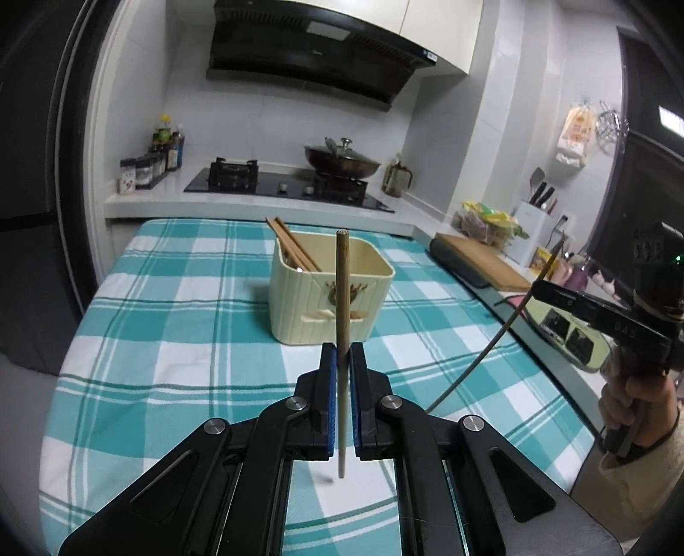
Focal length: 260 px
[request] How far does the spot at pixel (291, 155) lie from the point of view of this shot in inches?
[reply] 46.2in.
[request] What's the depth to the spot at pixel (118, 246) in inches?
[reply] 23.3in.
[request] What's the camera's distance to the spot at pixel (168, 301) in inches?
[reply] 14.7in.
